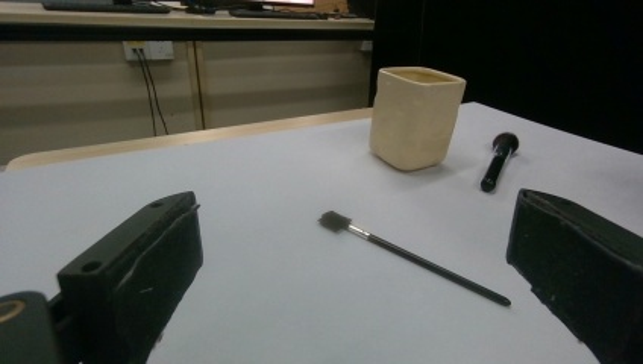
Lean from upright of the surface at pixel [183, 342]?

90°

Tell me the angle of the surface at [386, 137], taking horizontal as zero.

88°

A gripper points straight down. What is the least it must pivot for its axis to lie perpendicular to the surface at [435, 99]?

88°

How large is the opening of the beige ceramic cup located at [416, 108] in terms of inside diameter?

0.081 m

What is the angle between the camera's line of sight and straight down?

60°

